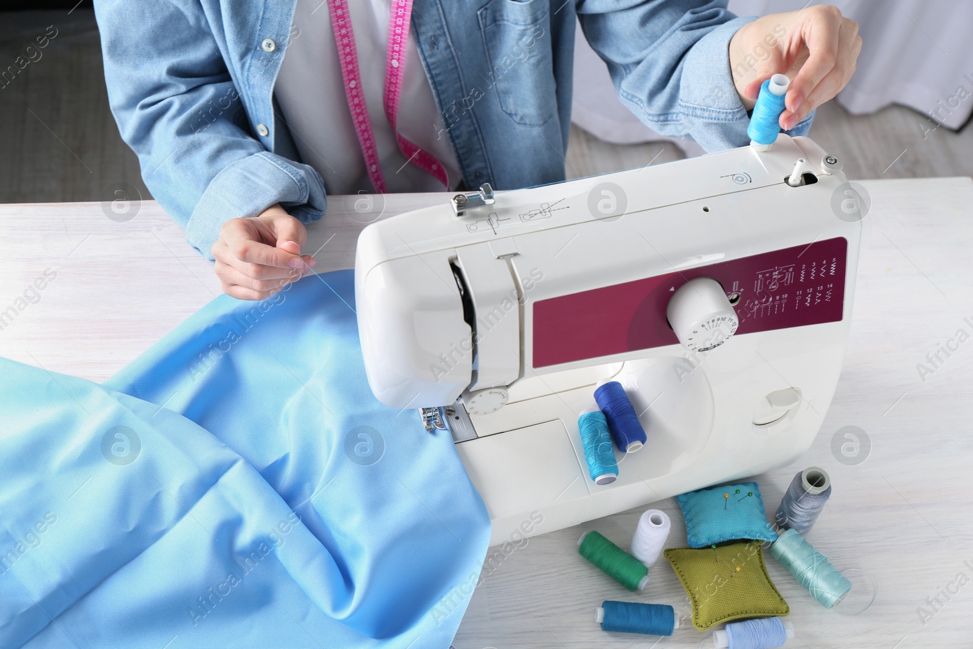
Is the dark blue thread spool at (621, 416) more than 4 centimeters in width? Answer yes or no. No.
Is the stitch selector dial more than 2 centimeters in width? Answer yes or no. Yes.
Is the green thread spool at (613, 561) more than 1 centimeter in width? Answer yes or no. Yes.
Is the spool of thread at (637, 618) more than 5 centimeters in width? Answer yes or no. No.
